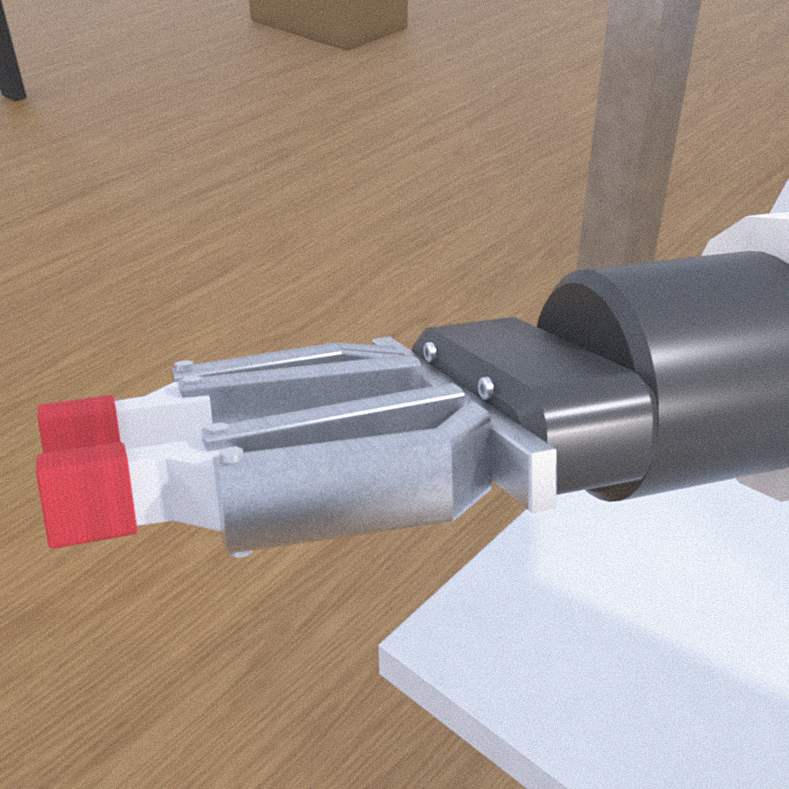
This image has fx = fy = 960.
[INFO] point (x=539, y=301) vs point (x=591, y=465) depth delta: 5.6 feet.
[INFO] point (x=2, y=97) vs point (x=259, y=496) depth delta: 8.4 feet.
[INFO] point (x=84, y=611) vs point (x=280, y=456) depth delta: 3.8 feet.
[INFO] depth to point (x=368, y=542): 4.6 feet.
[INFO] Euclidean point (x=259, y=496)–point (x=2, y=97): 9.6 feet.
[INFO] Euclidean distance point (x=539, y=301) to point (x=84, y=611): 3.4 feet.
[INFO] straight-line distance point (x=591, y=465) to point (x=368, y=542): 4.0 feet.
